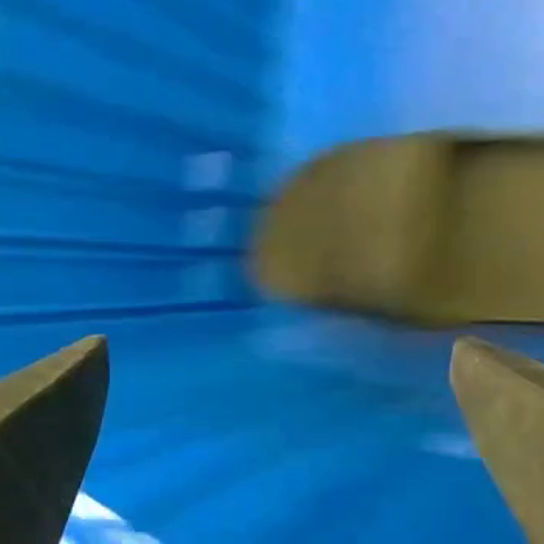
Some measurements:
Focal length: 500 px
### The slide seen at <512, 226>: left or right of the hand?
right

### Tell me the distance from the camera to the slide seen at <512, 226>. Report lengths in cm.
21.3

